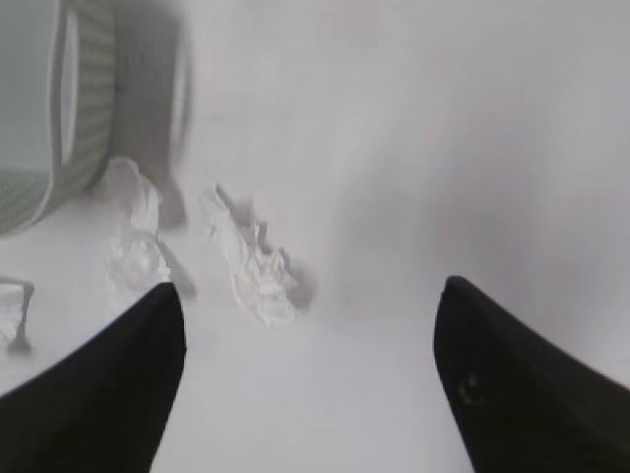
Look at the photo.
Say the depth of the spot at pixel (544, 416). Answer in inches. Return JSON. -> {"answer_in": 2.8}
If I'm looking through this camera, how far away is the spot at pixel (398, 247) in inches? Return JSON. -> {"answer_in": 12.1}
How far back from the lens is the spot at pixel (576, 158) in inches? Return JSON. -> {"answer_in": 11.5}
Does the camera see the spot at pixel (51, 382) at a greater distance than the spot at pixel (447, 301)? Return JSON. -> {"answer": false}
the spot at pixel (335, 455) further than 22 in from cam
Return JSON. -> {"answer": false}
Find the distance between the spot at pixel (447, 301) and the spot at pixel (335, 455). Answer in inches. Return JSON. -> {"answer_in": 11.1}
